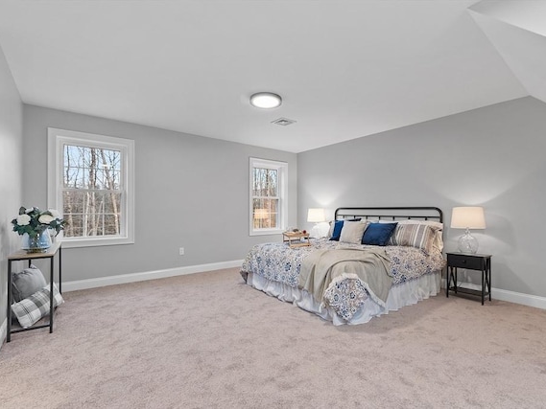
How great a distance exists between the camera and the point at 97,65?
290cm

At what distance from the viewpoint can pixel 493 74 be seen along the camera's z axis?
2.95 m

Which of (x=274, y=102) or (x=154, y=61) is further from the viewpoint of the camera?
(x=274, y=102)

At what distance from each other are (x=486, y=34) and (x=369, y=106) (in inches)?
66.6

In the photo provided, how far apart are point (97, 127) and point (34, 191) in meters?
1.21

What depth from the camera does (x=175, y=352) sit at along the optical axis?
7.87 ft

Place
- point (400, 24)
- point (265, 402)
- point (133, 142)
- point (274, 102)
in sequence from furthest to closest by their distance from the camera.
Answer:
point (133, 142) → point (274, 102) → point (400, 24) → point (265, 402)

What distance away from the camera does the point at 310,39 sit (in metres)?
2.42

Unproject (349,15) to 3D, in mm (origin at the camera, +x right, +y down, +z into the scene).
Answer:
(560, -1373, 2123)

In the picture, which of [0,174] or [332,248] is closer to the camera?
[0,174]

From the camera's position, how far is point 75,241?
425 cm

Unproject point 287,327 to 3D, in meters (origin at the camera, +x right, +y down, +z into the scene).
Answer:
(0.14, 1.21, 2.89)

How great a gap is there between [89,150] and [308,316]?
4.00 m

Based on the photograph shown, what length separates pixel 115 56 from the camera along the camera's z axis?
2.74 m

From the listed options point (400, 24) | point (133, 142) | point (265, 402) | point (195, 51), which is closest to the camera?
point (265, 402)

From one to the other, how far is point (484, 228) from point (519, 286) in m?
0.83

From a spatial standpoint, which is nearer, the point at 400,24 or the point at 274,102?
the point at 400,24

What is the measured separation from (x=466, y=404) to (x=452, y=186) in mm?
3227

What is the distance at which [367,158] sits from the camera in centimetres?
539

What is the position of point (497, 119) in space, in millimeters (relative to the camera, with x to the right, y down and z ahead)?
(2927, -1111, 3754)

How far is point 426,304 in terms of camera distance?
3564 millimetres

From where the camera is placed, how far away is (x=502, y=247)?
12.1 feet

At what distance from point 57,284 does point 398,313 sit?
433 cm
